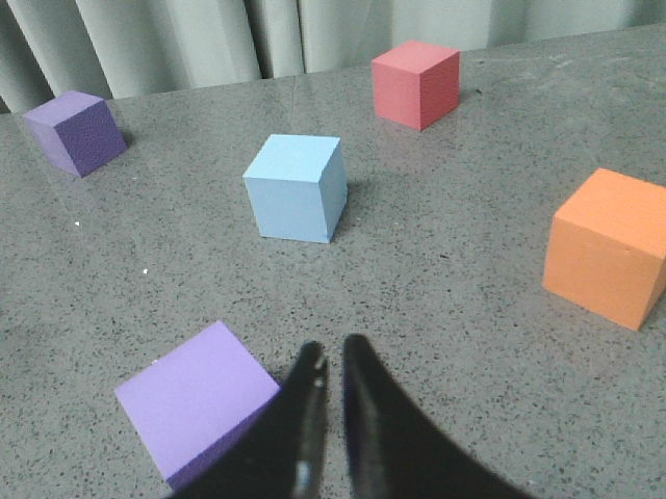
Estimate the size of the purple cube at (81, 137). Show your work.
Real size ≈ 8.0 cm
Edge pixels: (58, 98), (98, 167)
Apparent size = √((98 − 58)² + (167 − 98)²) = 80 px
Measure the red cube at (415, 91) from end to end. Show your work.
Real size ≈ 9.1 cm
Edge pixels: (415, 41), (415, 128)
Apparent size = 128 − 41 = 87 px
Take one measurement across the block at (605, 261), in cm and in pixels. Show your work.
Real size ≈ 8.4 cm
Edge pixels: (591, 310), (632, 177)
Apparent size = √((632 − 591)² + (310 − 177)²) = 139 px
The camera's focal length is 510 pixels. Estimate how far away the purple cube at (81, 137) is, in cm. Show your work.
Depth = focal length × real size ÷ apparent size = 510 × 8.0 ÷ 80 = 51.0 cm
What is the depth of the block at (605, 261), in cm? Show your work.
Depth = focal length × real size ÷ apparent size = 510 × 8.4 ÷ 139 = 30.8 cm
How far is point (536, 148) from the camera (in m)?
0.46
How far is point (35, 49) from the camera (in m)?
0.64
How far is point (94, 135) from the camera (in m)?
0.52
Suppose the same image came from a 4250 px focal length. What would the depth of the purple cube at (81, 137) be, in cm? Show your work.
Depth = focal length × real size ÷ apparent size = 4250 × 8.0 ÷ 80 = 425.0 cm
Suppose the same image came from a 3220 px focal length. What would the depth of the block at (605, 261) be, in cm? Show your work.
Depth = focal length × real size ÷ apparent size = 3220 × 8.4 ÷ 139 = 194.6 cm
